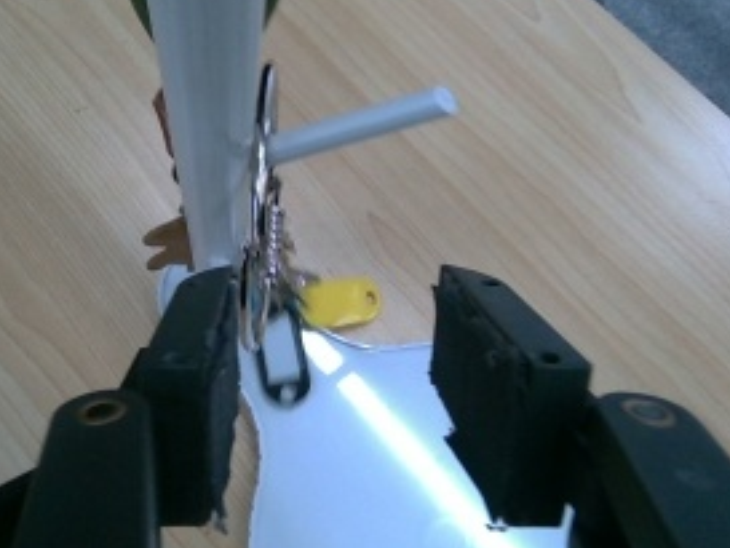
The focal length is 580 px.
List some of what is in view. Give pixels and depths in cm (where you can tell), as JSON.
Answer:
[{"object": "white stand", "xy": [207, 108], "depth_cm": 11.5}, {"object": "yellow tag", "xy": [340, 303], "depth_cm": 27.4}, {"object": "black-framed clear tag", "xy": [279, 362]}]

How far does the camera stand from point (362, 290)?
281 millimetres

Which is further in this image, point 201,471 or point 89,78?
point 89,78

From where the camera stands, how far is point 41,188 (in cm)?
27.2

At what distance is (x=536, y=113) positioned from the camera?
34.3cm

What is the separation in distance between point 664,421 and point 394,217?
23.9cm

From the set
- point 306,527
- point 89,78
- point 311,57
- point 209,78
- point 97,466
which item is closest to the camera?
point 97,466

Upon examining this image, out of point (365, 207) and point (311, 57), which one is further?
point (311, 57)

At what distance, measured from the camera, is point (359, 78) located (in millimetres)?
328

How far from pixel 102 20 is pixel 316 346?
0.718ft

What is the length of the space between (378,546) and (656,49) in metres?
1.223

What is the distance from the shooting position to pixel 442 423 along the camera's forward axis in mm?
264

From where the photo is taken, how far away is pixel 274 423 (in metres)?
0.248

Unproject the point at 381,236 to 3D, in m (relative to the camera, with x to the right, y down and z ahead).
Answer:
(0.007, -0.019, 0.300)

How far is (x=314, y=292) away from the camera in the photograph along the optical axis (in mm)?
273

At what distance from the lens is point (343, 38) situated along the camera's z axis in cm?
33.4

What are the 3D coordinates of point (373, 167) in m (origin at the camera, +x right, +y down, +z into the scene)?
(0.003, -0.057, 0.312)

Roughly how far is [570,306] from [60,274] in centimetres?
25.2
